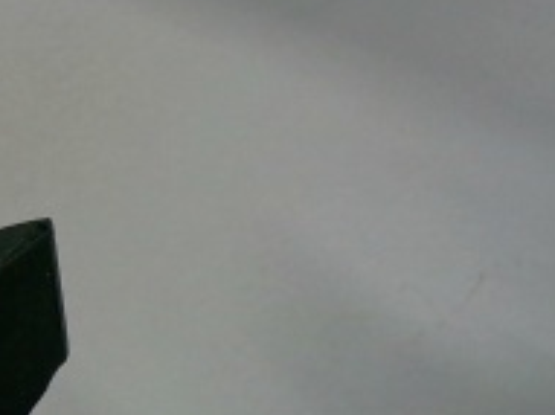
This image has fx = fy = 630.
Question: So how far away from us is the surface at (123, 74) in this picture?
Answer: Somewhere near 22.5 centimetres.

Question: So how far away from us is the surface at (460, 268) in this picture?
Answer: Somewhere near 14.5 centimetres.

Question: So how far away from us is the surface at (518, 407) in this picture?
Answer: Somewhere near 12.3 centimetres.

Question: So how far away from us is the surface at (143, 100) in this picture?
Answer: Somewhere near 21.3 centimetres.

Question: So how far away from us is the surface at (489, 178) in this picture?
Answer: Somewhere near 15.8 centimetres.

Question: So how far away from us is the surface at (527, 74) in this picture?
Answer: Somewhere near 17.6 centimetres.

